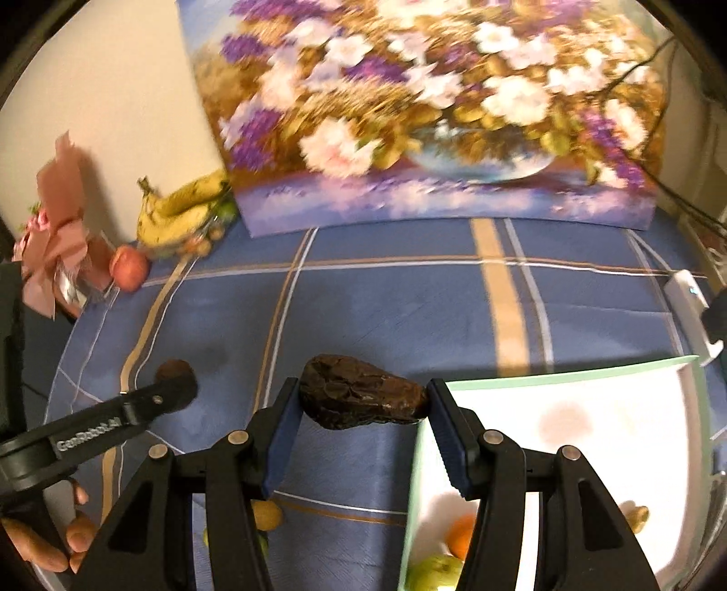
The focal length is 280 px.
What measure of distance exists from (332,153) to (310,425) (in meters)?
0.266

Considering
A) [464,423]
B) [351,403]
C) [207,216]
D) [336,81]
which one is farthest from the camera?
[207,216]

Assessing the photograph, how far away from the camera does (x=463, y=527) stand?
0.122 meters

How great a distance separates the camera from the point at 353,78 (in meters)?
0.202

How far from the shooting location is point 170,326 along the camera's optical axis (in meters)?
0.299

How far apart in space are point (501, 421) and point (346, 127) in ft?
0.987

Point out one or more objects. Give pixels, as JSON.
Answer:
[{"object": "green fruit", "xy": [434, 573]}]

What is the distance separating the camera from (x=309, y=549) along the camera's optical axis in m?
0.149

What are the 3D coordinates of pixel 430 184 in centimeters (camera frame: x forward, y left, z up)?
(27.5, -7.4, 13.8)

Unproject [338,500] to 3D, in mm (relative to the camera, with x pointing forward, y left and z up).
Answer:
(169, 17, -137)

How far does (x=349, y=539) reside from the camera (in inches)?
5.94

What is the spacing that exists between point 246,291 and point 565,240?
0.371 metres

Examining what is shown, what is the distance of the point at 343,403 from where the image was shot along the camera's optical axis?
98mm

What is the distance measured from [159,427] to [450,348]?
304 millimetres

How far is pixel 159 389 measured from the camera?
115 mm

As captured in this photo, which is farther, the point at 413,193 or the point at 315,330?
the point at 413,193

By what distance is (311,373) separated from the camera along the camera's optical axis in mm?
106
